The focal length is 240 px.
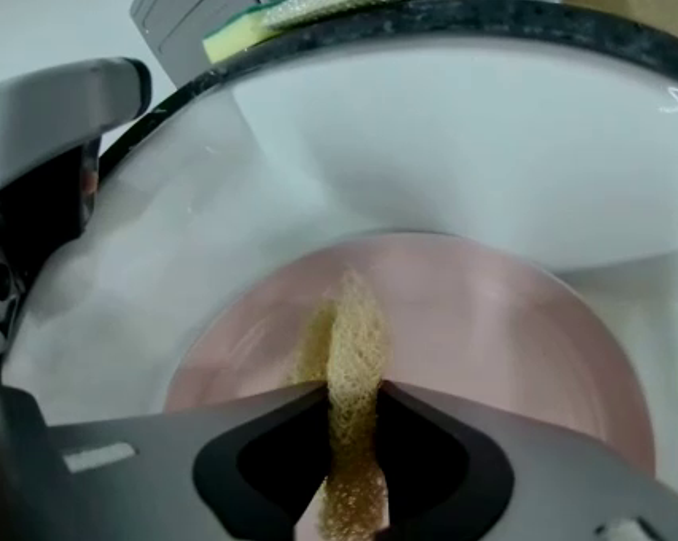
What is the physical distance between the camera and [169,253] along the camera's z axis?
17.1cm

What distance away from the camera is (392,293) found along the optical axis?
0.160m

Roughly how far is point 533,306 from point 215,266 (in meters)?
0.230

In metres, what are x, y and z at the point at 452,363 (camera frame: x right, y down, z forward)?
(0.071, 0.060, 0.136)

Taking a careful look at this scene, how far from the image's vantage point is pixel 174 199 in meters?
0.171

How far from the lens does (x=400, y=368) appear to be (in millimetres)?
144

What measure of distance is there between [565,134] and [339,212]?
167mm

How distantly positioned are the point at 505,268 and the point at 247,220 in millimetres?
201

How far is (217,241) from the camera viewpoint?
0.621ft

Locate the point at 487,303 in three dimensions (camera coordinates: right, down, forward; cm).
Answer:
(9.5, 2.2, 13.6)

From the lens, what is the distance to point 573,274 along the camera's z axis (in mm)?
108

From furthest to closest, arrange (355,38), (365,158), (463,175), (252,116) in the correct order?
(252,116) > (365,158) > (463,175) > (355,38)

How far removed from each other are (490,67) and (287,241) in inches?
7.25

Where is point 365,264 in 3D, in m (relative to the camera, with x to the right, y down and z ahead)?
(0.018, -0.004, 0.166)

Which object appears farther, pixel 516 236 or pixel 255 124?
pixel 255 124

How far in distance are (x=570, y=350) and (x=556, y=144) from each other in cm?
11.3

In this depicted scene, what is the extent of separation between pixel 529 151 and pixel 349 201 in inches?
5.24

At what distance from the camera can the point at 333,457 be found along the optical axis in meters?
0.090

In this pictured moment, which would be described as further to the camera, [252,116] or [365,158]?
[252,116]

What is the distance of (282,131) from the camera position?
0.176m

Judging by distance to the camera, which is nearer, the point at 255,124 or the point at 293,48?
the point at 293,48

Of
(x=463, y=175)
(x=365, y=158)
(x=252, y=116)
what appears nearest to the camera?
(x=463, y=175)

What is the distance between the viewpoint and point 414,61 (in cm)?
8.7
